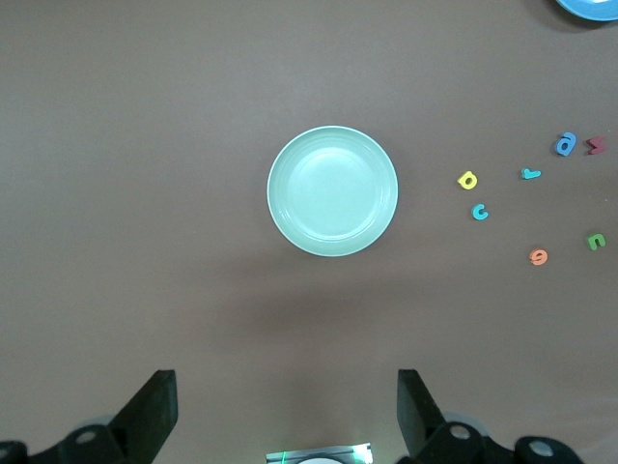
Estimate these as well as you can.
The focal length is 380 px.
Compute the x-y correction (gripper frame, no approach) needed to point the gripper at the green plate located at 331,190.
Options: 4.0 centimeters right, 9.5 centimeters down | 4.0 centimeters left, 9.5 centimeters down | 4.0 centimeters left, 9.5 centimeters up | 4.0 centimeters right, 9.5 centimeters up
4.0 centimeters right, 9.5 centimeters up
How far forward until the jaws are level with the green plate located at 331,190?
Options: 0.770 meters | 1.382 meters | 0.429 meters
0.429 meters
